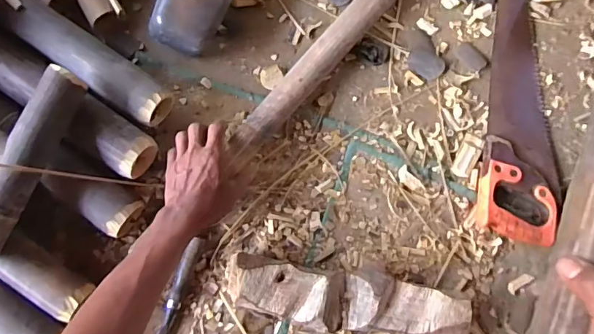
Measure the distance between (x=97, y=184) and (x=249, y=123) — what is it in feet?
0.775

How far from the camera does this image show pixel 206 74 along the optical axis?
2.345 ft

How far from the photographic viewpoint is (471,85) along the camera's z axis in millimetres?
763

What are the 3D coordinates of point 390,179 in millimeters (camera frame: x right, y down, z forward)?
(143, 20, 715)

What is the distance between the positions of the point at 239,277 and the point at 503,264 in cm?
39.9

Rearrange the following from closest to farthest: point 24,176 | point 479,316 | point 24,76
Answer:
point 24,176 < point 24,76 < point 479,316

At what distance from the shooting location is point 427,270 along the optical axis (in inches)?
27.28

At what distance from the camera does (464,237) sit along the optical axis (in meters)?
0.707

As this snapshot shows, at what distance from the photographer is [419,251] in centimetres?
69.6

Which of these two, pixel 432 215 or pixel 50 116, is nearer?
pixel 50 116

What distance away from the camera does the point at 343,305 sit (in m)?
0.633

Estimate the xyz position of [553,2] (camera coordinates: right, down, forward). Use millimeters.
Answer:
(421, -273, 799)

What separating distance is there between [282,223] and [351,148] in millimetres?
162

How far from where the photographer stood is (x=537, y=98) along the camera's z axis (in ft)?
2.547

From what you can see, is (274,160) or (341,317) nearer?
(341,317)

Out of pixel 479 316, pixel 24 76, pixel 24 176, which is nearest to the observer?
pixel 24 176

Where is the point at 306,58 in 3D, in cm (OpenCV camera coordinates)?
(1.1, -16.6, 69.3)

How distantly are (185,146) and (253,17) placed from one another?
27.8 centimetres

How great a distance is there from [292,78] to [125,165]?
0.917 ft

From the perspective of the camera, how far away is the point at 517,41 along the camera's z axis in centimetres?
78.8

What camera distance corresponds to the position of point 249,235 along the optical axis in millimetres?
668

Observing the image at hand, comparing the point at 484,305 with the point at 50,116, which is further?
the point at 484,305

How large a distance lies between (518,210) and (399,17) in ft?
1.179
